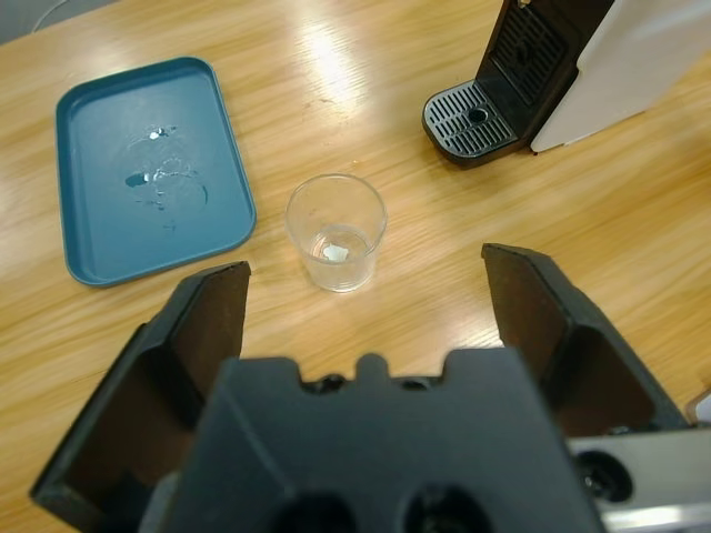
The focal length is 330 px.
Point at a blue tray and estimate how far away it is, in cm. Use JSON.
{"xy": [157, 197], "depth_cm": 31.9}
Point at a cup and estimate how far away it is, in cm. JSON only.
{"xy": [337, 215], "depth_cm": 30.0}
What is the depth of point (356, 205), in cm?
27.3
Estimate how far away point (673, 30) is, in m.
0.240
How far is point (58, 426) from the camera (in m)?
0.261
